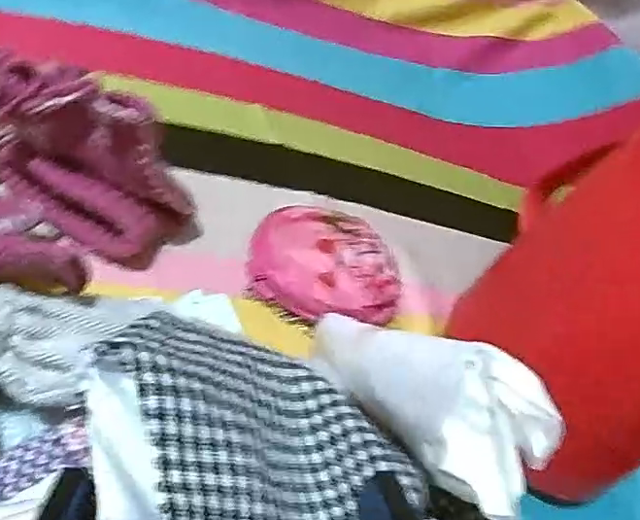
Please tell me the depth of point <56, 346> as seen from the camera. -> 15.4 centimetres
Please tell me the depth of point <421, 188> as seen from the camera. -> 41.7 centimetres
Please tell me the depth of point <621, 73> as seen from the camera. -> 51.7 centimetres
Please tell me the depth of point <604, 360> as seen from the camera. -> 22.1 centimetres
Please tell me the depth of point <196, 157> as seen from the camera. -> 31.6 centimetres
